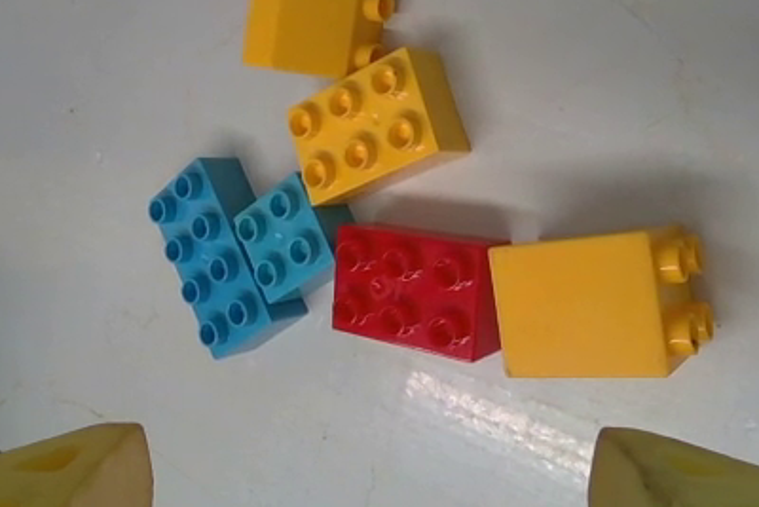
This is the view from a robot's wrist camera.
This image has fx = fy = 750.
Relative to the hand, does the yellow lego at pixel 594,304 fall on the left or right? Reply in plain English. Hmm, right.
Quick one: fingertip distance to the yellow brick at pixel 315,19? Reply in plain English. I estimate 0.155 metres.
If you want to line up with the blue lego at pixel 194,213, is it a left or a right move? Reply in plain English. That's left.
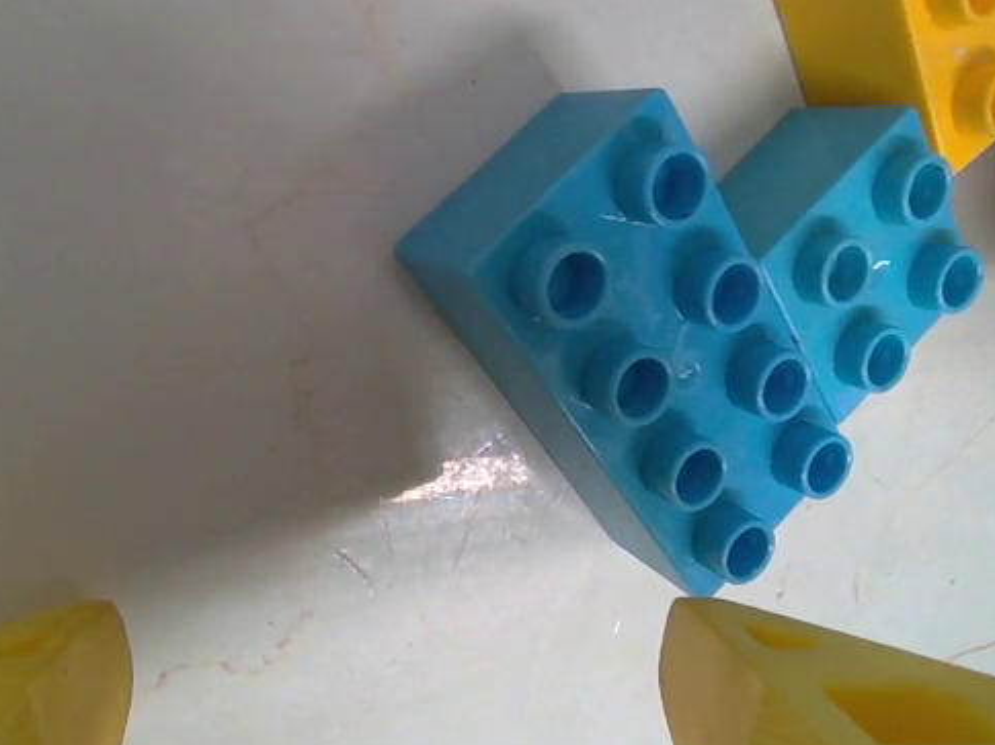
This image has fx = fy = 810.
Relative to the hand, does the larger blue brick at pixel 587,261 fall on the left or right? Reply in plain English. Hmm, right.
Quick one: fingertip distance to the yellow lego at pixel 909,13? Reply in plain English. I estimate 0.102 metres.
If you want to line up with the small blue brick at pixel 838,200, is it a left or a right move? Reply in plain English. That's right.
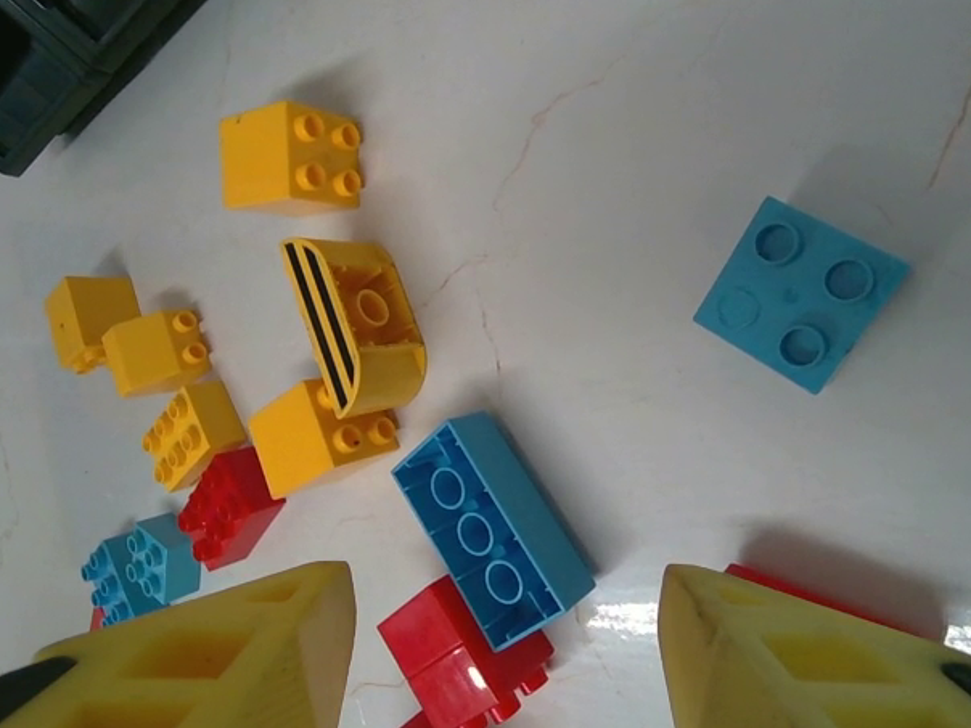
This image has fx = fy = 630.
Relative to the hand, does the yellow brick at pixel 200,425 fall on the left or right? Reply in plain English. Hmm, left.
Quick one: fingertip distance to the yellow block at pixel 299,439? Reply in plain English. I estimate 0.141 metres.
If you want to line up with the yellow lego at pixel 288,155, is it a left or a right move? Reply in plain English. That's left.
